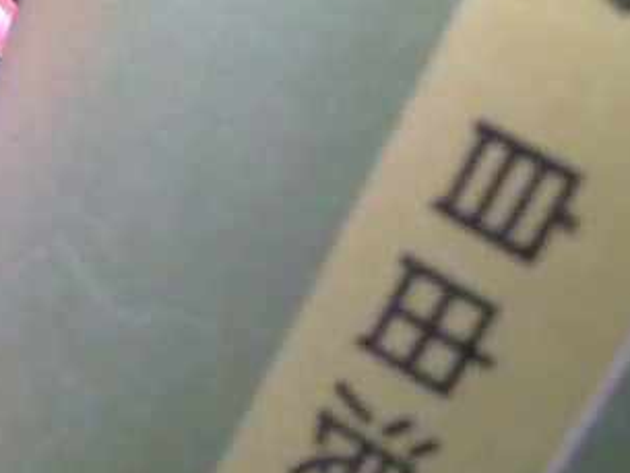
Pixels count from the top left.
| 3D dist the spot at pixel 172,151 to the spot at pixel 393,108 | 0.6 in |
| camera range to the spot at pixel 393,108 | 2.0 in |
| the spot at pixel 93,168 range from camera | 2.3 in |
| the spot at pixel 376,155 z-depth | 2.0 in |
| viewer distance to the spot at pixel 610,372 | 1.9 in |
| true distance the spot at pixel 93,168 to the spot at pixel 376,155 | 0.8 in |
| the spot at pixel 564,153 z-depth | 1.9 in |
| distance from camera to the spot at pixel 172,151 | 2.2 in |
